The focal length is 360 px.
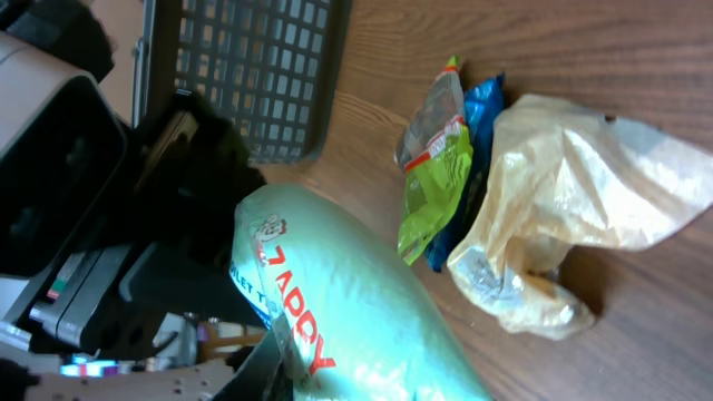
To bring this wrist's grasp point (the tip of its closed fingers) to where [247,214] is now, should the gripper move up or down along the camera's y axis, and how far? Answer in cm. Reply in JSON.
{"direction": "up", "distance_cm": 3.0}

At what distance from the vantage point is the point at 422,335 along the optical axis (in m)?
0.074

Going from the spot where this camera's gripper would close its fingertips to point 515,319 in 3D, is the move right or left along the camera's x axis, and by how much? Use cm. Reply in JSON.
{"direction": "right", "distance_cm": 12.1}

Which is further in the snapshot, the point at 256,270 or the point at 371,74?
the point at 371,74

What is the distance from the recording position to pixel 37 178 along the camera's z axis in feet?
0.219

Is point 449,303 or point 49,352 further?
point 449,303

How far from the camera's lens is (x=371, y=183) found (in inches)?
19.70

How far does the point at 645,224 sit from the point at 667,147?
0.053 m

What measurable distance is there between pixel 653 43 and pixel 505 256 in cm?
17.7

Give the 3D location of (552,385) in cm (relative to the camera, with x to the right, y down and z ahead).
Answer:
(15.8, 14.9, 28.6)

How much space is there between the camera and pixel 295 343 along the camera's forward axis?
0.077m

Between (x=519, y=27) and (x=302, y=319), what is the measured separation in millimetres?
349

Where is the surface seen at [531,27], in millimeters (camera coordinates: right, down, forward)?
(158, -152, 318)

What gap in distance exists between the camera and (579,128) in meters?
0.250

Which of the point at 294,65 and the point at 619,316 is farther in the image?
the point at 294,65

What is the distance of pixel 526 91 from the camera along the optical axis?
1.047 feet

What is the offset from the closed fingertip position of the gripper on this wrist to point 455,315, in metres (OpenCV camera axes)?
(0.104, 0.085, 0.274)

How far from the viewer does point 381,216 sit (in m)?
0.477

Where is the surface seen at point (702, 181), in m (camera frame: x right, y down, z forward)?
(0.210, -0.010, 0.215)

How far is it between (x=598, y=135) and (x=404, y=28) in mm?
296

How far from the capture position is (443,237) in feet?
1.105

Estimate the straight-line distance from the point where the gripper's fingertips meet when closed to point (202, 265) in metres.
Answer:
0.053

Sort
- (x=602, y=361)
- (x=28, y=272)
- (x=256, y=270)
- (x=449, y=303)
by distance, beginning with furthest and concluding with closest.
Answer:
(x=449, y=303), (x=602, y=361), (x=256, y=270), (x=28, y=272)

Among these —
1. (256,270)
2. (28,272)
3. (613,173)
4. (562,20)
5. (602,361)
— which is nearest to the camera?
(28,272)

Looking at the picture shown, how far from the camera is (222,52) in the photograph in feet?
1.530

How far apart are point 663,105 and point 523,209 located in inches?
4.39

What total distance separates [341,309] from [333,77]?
55.1cm
